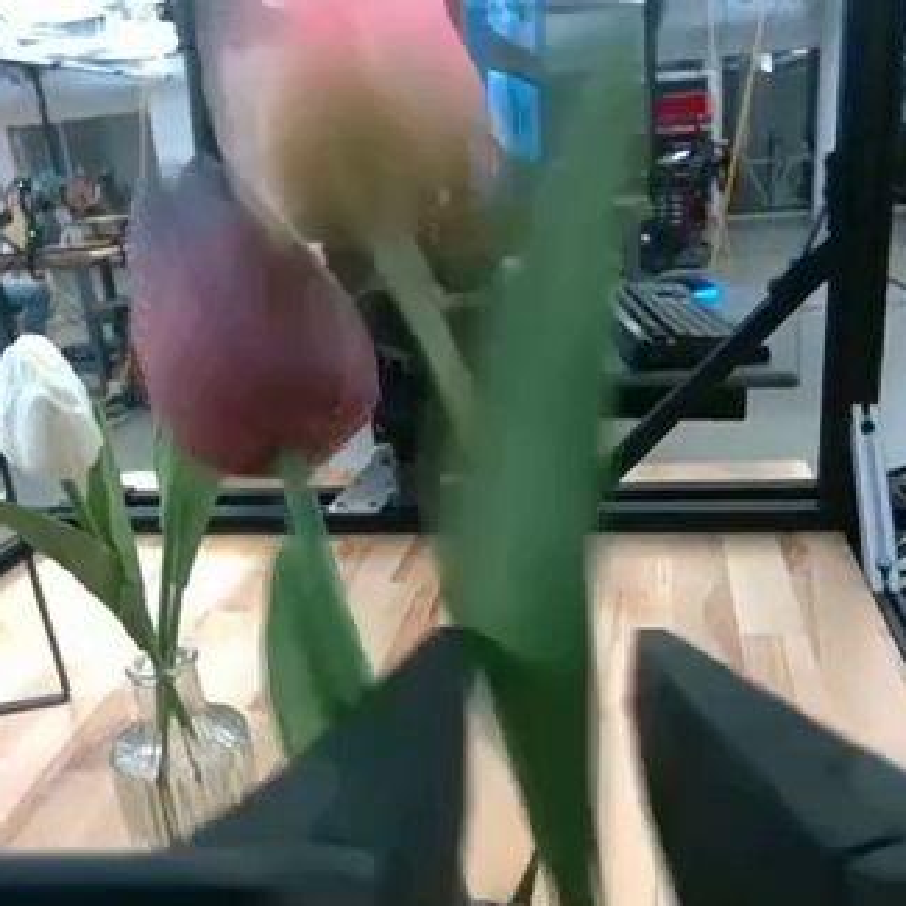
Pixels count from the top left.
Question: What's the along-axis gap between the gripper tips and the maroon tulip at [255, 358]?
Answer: ~2.7 cm

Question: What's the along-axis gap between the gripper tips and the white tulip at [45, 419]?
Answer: ~18.4 cm

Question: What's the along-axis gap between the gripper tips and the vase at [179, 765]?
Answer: ~23.1 cm

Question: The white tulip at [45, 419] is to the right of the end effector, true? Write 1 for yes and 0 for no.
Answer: 0

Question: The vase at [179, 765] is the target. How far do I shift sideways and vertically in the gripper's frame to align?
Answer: left by 13.7 cm, then down by 18.1 cm

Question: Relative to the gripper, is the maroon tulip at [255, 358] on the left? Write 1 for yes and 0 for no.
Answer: 1

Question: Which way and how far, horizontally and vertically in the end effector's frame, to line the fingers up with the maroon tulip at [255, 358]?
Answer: left by 4.0 cm, then up by 3.3 cm

